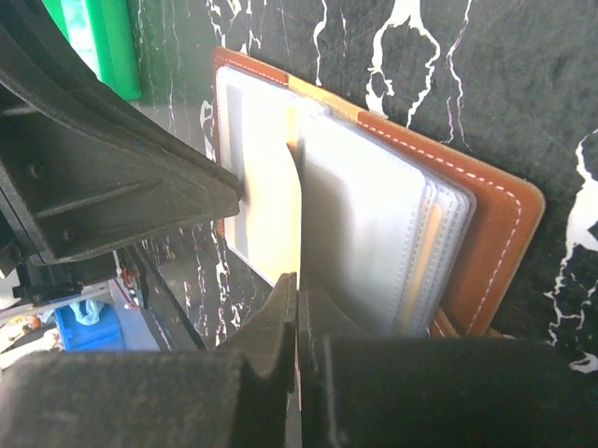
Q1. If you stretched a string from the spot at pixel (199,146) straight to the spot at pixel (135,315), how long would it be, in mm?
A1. 480mm.

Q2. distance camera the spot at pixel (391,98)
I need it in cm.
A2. 11.8cm.

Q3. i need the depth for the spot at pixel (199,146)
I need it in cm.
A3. 25.3cm.

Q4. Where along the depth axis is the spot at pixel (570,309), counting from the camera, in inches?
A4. 3.5in.

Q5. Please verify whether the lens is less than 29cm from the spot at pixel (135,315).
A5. No.

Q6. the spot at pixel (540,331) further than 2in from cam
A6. Yes.

